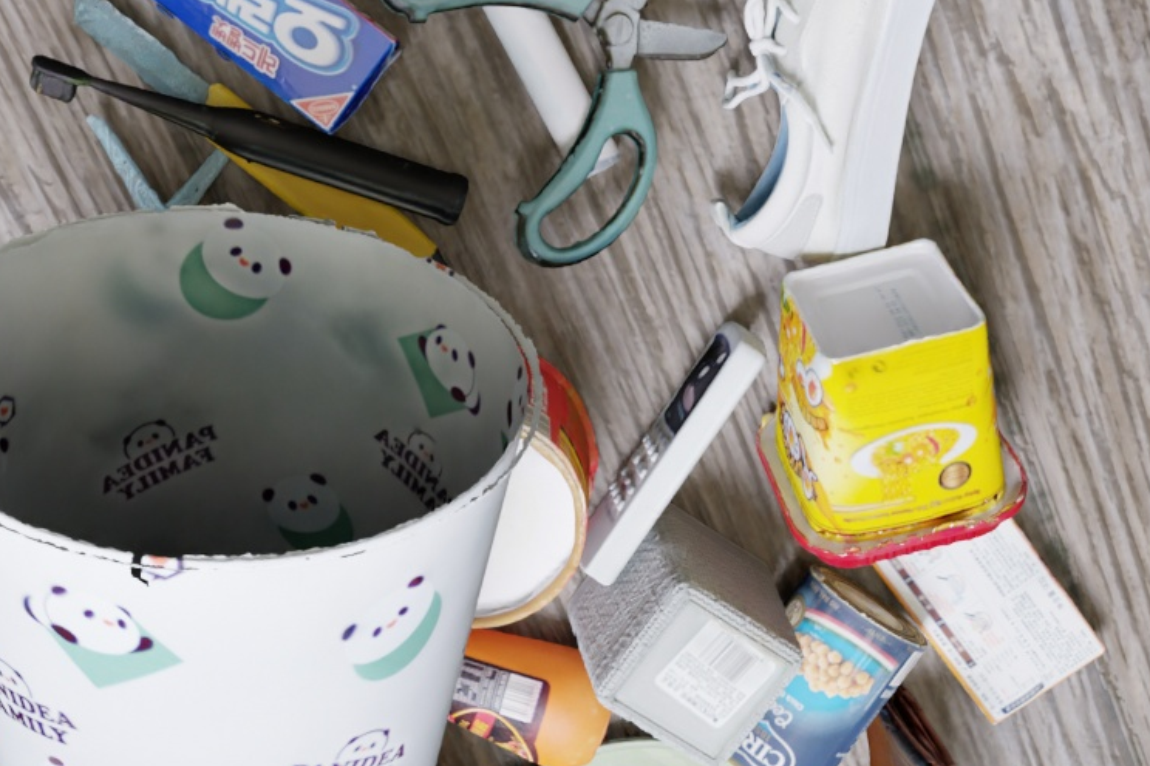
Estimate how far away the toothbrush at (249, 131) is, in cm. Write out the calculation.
Edge pixels: (31, 65), (464, 203)
True size parallel to the image plane ≈ 21.9 cm
Size in the image = √((464 - 31)² + (203 - 65)²) = 454 px
Focal length ≈ 1420 px
Depth = focal length × true size / size in the image = 1420 × 21.9 / 454 = 68.5 cm
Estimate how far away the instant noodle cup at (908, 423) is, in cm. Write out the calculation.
Edge pixels: (840, 260), (915, 551)
True size parallel to the image plane ≈ 14.7 cm
Size in the image = √((915 - 840)² + (551 - 260)²) = 301 px
Depth = focal length × true size / size in the image = 1420 × 14.7 / 301 = 69.3 cm
